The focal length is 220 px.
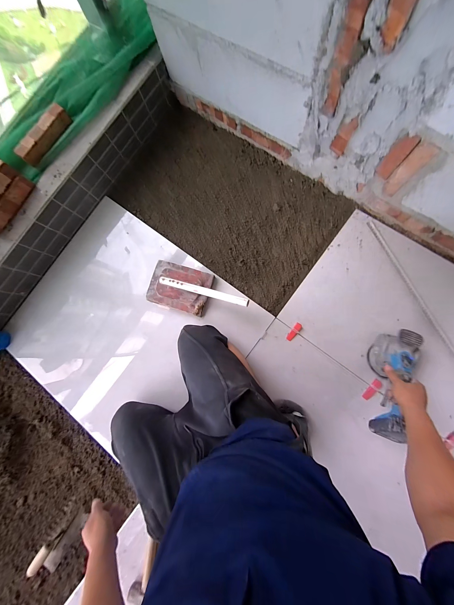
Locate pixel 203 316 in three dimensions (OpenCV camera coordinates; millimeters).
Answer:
(-86, 53, 803)

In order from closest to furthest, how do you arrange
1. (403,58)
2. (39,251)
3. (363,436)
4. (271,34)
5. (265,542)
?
(265,542) < (403,58) < (271,34) < (363,436) < (39,251)

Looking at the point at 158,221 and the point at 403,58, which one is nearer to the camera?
the point at 403,58

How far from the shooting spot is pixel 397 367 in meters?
0.620

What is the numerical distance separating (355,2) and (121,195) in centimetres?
88.5

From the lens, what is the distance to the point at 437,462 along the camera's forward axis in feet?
1.265

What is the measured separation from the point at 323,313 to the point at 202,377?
18.62 inches

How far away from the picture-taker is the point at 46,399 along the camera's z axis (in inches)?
33.20

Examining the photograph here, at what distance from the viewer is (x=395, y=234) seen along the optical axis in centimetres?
76.5

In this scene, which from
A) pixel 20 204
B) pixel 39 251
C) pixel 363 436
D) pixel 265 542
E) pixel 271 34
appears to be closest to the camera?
pixel 265 542

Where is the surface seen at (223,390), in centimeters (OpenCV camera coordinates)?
(-0.8, 21.0, 52.3)

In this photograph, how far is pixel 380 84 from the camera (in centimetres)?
47.0

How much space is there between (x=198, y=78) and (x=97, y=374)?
225.9cm

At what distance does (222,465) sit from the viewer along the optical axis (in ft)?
1.238

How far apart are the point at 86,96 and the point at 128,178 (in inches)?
10.53

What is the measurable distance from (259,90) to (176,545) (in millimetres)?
1050

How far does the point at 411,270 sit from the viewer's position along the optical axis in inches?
28.83

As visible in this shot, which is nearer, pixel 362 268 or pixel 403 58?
pixel 403 58

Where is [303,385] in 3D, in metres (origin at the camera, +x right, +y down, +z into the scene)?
(0.263, 0.283, 0.745)

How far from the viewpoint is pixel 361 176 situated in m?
0.692

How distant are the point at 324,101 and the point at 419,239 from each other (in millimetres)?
539

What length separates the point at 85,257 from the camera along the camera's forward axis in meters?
1.153

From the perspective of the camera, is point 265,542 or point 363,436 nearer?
point 265,542
